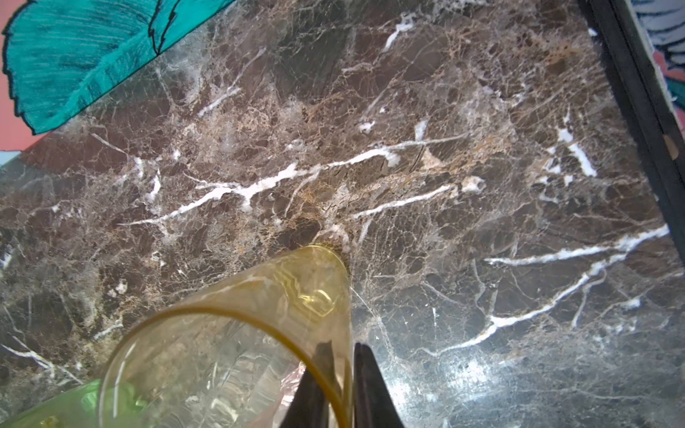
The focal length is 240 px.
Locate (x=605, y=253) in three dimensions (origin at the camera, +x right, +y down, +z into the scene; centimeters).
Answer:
(19.2, 2.1, 17.3)

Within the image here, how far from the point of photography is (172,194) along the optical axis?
23.3 cm

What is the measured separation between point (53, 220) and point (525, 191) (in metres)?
0.456

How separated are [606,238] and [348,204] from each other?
0.188 meters

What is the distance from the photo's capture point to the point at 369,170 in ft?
0.651

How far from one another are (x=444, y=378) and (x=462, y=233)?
0.373 ft

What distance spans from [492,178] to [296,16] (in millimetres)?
200

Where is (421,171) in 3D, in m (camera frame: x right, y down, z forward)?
(0.065, -0.038, 0.191)

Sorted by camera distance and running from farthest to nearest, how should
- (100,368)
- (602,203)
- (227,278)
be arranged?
(100,368)
(227,278)
(602,203)

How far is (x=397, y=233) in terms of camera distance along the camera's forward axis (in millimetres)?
198

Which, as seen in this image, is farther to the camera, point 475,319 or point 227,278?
point 227,278

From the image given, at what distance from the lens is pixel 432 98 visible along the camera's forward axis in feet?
0.611

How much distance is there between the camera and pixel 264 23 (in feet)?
0.673

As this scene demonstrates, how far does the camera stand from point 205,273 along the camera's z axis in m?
0.232

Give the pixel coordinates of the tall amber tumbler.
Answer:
(259, 296)

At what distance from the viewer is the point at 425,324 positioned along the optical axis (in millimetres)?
199

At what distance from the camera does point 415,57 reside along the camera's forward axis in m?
0.186

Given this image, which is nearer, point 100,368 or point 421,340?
point 421,340
